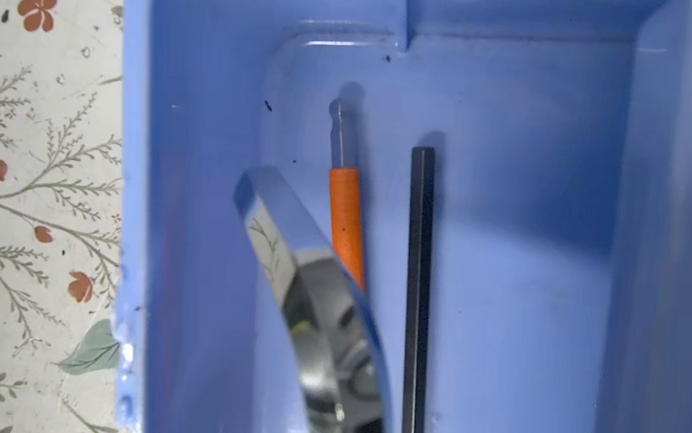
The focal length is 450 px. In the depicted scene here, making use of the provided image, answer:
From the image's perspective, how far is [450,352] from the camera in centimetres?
16.0

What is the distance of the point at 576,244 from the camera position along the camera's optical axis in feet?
0.494

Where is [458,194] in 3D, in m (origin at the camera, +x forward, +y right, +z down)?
(0.155, 0.039, -0.007)

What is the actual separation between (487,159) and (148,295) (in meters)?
0.111

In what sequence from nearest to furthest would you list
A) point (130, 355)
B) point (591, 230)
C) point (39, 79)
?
point (130, 355)
point (591, 230)
point (39, 79)

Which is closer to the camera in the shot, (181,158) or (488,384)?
(181,158)

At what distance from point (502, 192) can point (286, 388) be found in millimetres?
103

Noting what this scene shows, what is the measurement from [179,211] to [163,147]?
16 millimetres

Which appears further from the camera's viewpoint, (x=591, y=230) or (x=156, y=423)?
(x=591, y=230)

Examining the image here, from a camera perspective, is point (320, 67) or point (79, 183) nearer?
point (320, 67)

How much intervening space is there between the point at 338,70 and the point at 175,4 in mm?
67

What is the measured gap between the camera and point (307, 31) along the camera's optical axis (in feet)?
0.501

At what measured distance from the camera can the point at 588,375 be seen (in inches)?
6.04

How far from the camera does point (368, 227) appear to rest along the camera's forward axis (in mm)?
160

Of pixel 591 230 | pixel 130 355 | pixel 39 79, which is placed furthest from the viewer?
pixel 39 79

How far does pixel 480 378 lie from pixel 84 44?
18.7 cm

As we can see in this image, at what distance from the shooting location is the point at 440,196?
0.156 metres

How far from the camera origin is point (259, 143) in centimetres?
15.9

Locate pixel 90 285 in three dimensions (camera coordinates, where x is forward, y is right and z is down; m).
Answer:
(0.181, -0.102, 0.026)

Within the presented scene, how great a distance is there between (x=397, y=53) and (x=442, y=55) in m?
0.015

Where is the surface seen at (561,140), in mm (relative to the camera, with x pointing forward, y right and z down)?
(149, 72, -24)

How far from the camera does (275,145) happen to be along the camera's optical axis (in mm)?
163

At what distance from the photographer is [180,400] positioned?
11.3 cm
